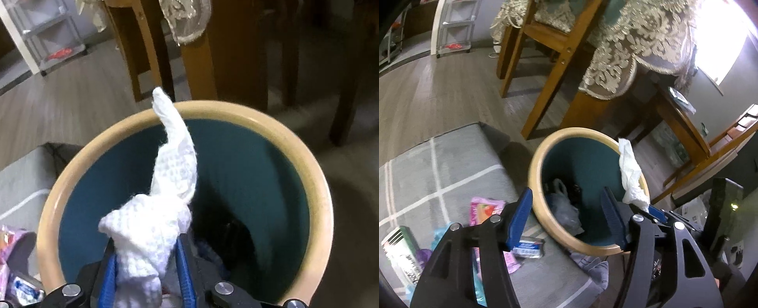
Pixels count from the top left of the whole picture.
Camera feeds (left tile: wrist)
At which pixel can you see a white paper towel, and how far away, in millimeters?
[149, 236], 98 millimeters

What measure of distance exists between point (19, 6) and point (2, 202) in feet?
5.056

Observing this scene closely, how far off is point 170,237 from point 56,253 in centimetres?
13.6

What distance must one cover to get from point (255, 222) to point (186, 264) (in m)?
0.263

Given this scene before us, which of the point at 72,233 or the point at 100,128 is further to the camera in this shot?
the point at 100,128

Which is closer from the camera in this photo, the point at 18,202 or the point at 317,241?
the point at 317,241

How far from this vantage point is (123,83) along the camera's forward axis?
0.934 meters

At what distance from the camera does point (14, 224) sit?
0.235m

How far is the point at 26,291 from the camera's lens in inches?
6.39

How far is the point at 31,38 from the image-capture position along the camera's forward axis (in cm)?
122.2

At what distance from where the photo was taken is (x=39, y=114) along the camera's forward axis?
0.927 metres

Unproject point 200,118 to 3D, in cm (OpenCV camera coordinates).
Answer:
(1.3, -4.0, 27.0)

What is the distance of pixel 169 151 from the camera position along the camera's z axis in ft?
0.447

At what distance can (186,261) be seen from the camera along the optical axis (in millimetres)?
93

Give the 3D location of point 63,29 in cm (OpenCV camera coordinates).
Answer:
(-77.3, -85.1, 127.3)

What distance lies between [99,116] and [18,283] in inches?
27.23

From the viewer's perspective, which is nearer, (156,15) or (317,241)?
(317,241)

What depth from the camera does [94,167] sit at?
25.3cm
